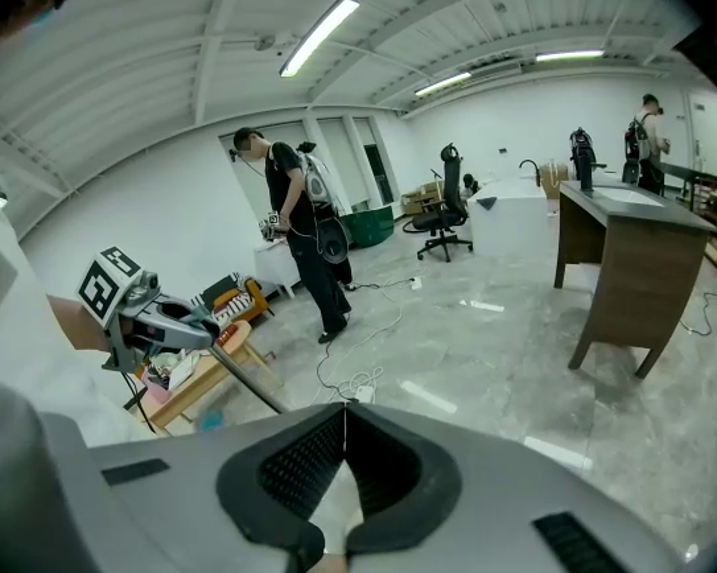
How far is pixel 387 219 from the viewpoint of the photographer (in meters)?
3.527

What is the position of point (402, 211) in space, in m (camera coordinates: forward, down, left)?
(4.700, -1.823, -1.059)

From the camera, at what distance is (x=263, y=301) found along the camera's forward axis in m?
2.175

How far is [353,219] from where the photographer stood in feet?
10.858

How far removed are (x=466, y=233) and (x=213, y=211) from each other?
3322 millimetres

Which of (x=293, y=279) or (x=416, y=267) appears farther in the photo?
(x=293, y=279)

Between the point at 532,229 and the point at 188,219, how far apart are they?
146.07 inches

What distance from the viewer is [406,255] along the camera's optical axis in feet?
8.364

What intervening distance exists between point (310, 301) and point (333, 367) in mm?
1149

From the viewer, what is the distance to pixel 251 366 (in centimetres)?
154.8

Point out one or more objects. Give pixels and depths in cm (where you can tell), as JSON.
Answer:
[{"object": "rod", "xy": [244, 379], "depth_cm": 26.0}, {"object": "brown desk", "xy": [633, 268]}]

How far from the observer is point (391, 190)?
4.581 metres

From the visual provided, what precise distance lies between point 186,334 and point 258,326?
88.21 inches

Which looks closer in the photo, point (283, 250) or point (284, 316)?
point (284, 316)

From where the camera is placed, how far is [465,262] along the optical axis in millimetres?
1895

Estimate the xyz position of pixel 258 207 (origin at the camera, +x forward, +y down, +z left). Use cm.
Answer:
(267.4, -118.0, 146.3)

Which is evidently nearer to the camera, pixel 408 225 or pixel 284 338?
pixel 284 338

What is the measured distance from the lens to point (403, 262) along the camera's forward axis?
2384 millimetres
